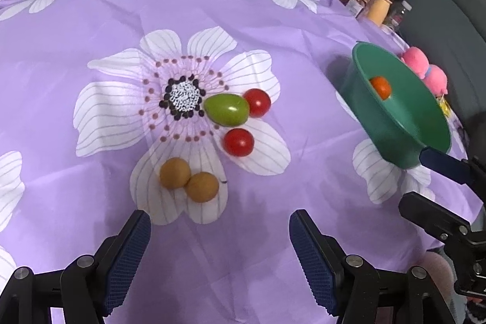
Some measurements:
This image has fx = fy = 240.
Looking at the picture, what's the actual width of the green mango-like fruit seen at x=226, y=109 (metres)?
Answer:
0.045 m
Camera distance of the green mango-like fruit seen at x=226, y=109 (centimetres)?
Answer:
23.4 cm
